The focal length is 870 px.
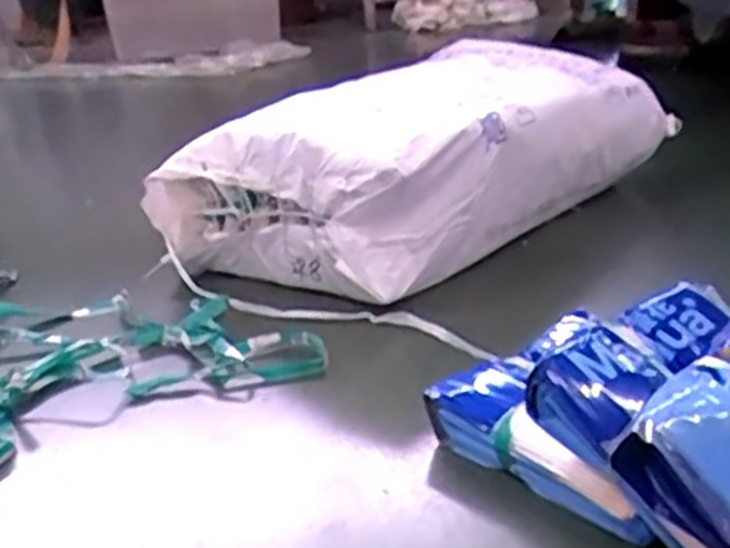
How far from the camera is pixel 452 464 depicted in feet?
2.54

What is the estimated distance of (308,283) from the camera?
3.601ft

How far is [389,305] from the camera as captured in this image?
1.02 m

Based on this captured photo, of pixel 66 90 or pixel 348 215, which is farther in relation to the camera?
pixel 66 90

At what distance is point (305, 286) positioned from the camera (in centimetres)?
110.4

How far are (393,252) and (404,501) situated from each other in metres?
0.38

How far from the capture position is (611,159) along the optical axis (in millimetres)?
1270

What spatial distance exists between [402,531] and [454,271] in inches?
21.70

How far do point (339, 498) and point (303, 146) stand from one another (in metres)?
0.43

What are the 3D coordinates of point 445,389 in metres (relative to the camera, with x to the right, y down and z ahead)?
(0.071, 0.102, 0.771)

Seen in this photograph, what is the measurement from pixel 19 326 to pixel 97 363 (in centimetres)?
15.8

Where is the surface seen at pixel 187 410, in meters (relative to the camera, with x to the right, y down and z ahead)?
(-0.181, 0.139, 0.884)

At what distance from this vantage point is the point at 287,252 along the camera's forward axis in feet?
3.55

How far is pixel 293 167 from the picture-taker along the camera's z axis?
40.10 inches

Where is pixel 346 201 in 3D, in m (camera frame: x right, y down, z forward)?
(-0.021, -0.082, 0.984)

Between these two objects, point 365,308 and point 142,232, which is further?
point 142,232

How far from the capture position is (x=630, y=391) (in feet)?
2.10

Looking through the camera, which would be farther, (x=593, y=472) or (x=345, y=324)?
(x=345, y=324)

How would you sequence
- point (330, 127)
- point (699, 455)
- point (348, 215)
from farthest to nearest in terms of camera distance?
point (330, 127), point (348, 215), point (699, 455)

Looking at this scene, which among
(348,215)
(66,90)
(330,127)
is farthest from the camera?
(66,90)

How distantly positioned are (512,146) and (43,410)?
0.64 m

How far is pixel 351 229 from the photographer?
0.99 metres

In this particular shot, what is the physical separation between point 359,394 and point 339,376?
0.04 meters
